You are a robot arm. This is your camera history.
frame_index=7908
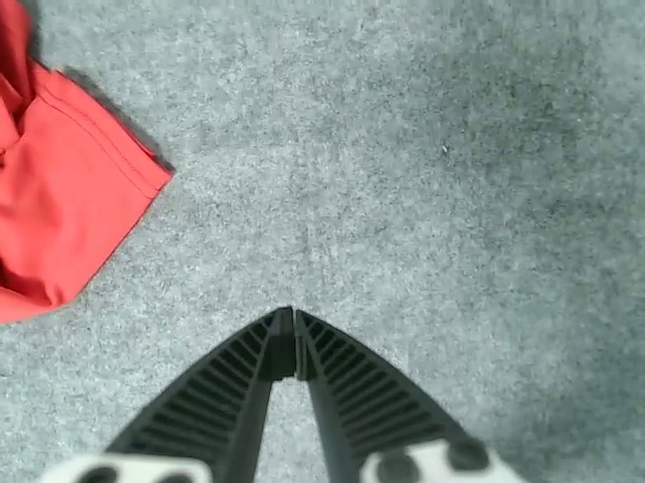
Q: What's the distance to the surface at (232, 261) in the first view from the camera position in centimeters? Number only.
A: 27.0
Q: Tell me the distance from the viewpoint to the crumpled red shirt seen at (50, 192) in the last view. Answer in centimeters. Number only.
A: 27.2
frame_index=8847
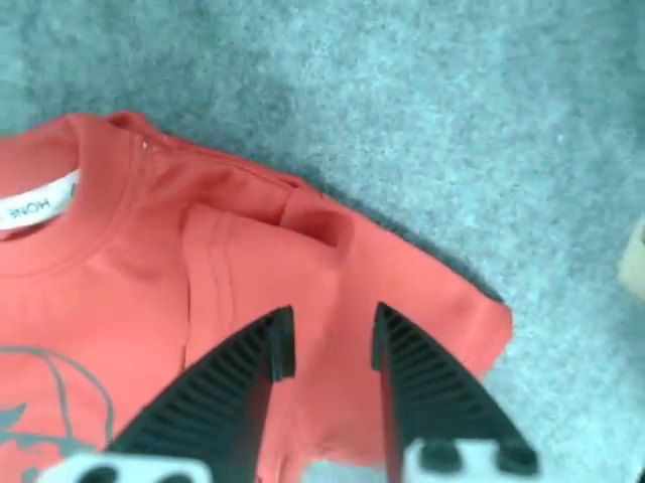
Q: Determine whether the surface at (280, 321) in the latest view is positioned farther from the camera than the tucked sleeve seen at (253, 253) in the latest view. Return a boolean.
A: false
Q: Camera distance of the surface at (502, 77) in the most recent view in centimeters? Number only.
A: 15.9
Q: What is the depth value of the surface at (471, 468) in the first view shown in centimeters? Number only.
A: 7.2
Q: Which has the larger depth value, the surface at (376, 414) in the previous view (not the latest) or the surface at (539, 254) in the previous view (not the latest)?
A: surface at (539, 254) in the previous view (not the latest)
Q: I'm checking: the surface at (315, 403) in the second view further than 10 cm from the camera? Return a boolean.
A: true
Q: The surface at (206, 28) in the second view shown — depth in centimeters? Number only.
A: 15.5
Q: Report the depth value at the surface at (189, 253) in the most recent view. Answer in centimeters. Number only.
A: 17.4
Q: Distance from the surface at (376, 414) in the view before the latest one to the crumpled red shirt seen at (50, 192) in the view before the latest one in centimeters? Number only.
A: 26.0
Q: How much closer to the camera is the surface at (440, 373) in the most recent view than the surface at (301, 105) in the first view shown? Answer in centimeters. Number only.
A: 15.3
